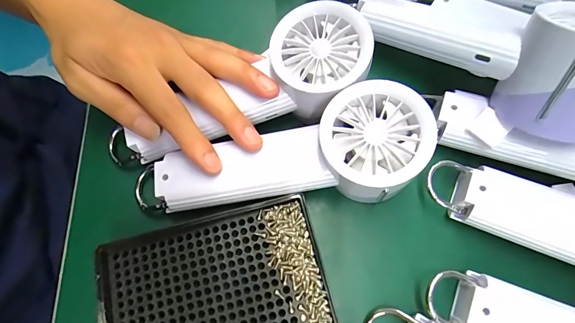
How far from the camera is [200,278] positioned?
0.206 meters

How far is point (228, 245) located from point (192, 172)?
5.3 cm

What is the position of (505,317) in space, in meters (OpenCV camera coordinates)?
(0.126, 0.090, 0.185)

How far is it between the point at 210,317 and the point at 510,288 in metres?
0.183

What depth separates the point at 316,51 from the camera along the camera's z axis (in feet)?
0.657

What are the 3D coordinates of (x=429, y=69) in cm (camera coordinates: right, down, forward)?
(10.4, -6.8, 23.5)

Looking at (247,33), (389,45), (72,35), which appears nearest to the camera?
(72,35)

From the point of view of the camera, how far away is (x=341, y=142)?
19.0 centimetres

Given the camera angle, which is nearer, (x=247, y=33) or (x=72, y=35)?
(x=72, y=35)

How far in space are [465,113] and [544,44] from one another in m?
0.057

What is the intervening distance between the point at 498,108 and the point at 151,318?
0.848 feet

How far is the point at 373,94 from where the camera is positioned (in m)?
0.191

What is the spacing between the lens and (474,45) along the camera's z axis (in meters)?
0.198

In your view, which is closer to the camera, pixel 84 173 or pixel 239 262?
pixel 239 262

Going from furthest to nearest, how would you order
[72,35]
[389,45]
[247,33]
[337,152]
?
[247,33] → [389,45] → [72,35] → [337,152]

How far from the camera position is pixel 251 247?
0.211 meters

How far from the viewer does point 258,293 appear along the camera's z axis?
0.665 feet

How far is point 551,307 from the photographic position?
0.185m

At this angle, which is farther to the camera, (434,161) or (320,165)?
(434,161)

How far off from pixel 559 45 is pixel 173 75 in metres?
0.219

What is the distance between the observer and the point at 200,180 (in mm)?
206

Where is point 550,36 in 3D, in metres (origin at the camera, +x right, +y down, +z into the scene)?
(0.142, -0.067, 0.173)

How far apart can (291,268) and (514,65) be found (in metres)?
0.186
